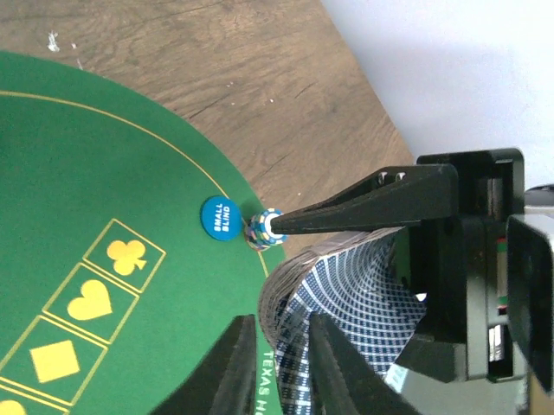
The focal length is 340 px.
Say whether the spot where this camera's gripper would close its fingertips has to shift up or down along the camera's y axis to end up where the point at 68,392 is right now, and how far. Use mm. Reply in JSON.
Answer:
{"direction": "down", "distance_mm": 98}

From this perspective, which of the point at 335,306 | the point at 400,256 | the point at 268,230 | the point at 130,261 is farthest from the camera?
the point at 268,230

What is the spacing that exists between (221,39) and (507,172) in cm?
40.7

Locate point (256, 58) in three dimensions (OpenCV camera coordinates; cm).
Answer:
(-3.4, -21.4, 47.5)

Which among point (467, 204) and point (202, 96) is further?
point (202, 96)

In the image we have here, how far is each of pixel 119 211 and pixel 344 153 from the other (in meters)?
0.37

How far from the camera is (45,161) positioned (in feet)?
0.89

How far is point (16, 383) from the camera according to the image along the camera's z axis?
0.23 m

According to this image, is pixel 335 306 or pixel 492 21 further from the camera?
pixel 492 21

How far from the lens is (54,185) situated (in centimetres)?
27.2

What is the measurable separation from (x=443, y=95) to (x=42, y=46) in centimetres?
64.6

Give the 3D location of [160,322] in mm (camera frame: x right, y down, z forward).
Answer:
(-106, 99, 298)

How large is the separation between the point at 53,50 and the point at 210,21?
20.4cm

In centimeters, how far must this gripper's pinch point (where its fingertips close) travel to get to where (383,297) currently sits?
6.9

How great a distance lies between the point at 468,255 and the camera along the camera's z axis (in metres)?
0.14

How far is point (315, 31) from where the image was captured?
594 millimetres

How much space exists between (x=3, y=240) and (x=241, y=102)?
0.29m

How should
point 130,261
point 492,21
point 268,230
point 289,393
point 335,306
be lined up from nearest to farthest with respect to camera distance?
point 289,393 < point 335,306 < point 130,261 < point 268,230 < point 492,21

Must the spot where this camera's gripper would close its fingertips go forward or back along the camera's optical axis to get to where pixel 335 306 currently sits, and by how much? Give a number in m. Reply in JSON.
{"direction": "forward", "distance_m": 0.030}

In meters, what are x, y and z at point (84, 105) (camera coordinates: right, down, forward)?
(-0.177, -0.095, 0.304)

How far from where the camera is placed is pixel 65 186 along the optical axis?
27.7 cm

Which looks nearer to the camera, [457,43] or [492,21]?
[492,21]

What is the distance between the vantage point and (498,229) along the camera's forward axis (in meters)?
0.14

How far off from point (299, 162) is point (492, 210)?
35.2 centimetres

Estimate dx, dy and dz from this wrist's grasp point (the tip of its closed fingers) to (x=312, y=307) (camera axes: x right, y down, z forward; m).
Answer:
(0.010, -0.002, 0.021)

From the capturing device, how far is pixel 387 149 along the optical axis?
65.2cm

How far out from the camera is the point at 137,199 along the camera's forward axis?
12.34 inches
